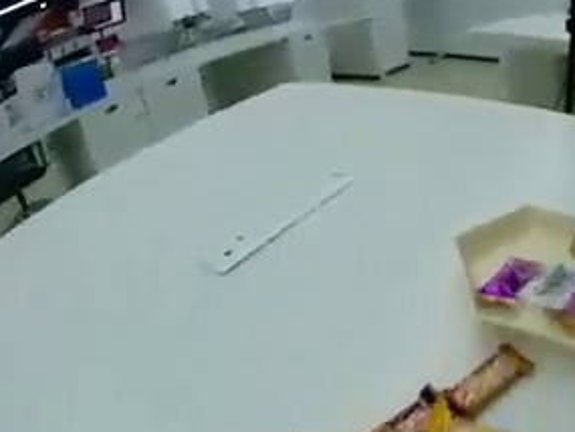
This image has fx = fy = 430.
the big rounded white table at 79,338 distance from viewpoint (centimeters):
45.3
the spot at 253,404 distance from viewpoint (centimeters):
32.9
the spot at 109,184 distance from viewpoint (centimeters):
88.4
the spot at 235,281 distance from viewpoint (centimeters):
48.2
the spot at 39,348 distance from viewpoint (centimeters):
45.2
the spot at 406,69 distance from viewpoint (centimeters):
457.4
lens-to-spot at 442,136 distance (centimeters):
73.4
